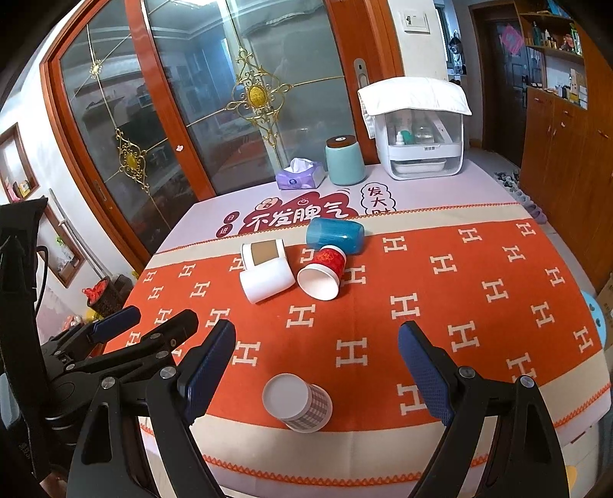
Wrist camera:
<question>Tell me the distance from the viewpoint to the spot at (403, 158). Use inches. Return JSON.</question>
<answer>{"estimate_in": 22.8}</answer>
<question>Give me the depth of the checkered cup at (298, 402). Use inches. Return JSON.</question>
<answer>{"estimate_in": 8.6}</answer>
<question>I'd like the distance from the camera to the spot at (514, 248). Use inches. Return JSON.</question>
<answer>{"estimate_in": 14.6}</answer>
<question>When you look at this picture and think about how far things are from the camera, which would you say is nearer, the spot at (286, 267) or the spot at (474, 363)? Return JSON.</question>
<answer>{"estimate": "spot at (474, 363)"}</answer>
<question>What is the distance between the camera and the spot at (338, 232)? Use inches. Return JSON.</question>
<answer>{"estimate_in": 17.8}</answer>
